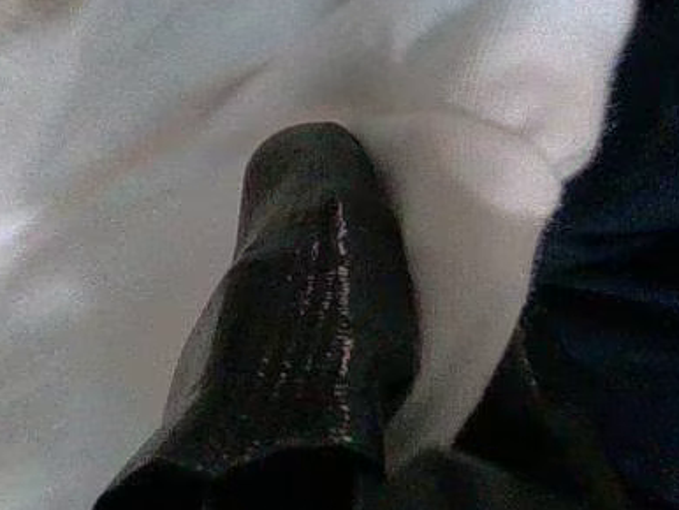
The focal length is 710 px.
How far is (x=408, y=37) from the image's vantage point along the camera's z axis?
0.088m

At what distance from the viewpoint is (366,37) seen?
0.319 feet

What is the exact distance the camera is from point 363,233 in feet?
0.212

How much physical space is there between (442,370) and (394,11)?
5.1 cm

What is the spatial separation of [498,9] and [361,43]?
2.4cm

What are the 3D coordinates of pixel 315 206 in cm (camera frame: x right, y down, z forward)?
(-0.2, -0.5, 6.7)

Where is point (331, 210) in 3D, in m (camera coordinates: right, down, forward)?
(-0.001, -0.004, 0.066)

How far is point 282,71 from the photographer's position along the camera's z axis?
11.9 cm

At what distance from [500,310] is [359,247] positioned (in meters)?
0.013

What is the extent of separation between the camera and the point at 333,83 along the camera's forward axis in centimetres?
10.4

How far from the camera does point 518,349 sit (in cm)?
6.3

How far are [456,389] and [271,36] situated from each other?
0.083 meters

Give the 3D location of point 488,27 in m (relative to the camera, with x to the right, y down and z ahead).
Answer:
(0.017, -0.026, 0.079)

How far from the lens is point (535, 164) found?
0.068m

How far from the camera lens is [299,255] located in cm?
6.2

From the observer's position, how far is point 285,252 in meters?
0.063

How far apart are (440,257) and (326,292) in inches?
0.54
